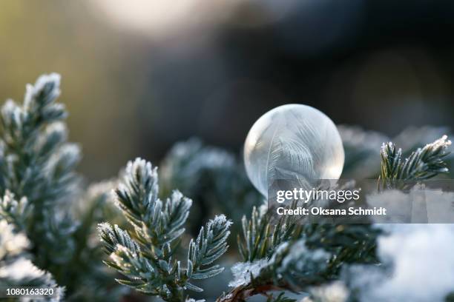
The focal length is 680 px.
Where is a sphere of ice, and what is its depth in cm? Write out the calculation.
Pixel: (293, 146)
Endpoints: (244, 154), (341, 140)
Apparent size = sqrt((341 - 244)^2 + (154 - 140)^2) = 98 px
True size: about 3.5 cm
Distance from the camera = focal length * true size / apparent size = 680 * 3.5 / 98 = 24.3 cm
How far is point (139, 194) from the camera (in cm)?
21.3
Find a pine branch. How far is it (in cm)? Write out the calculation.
Pixel: (414, 162)
Endpoints: (381, 168), (449, 153)
Apparent size = sqrt((449 - 381)^2 + (168 - 153)^2) = 70 px
True size: about 2.3 cm
Distance from the camera = focal length * true size / apparent size = 680 * 2.3 / 70 = 22.3 cm
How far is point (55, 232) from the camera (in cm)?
29.4
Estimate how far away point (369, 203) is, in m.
0.221
